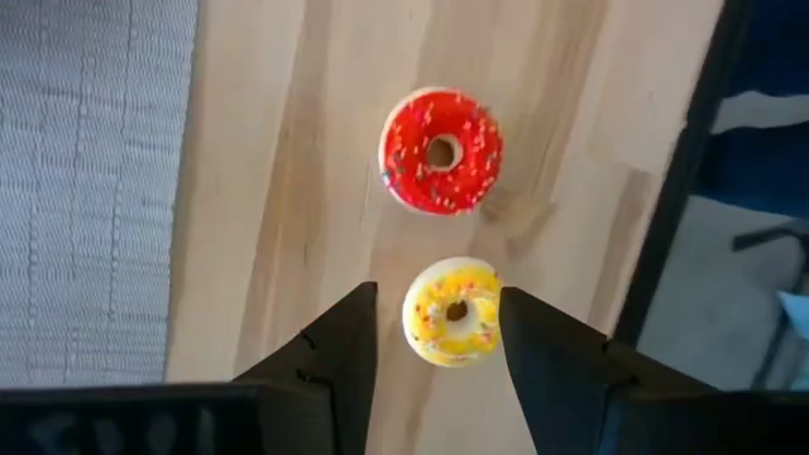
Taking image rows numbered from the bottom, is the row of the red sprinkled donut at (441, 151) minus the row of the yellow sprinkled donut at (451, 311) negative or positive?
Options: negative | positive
positive
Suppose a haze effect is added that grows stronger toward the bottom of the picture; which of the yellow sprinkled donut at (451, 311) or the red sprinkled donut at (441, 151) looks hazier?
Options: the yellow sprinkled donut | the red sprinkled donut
the yellow sprinkled donut
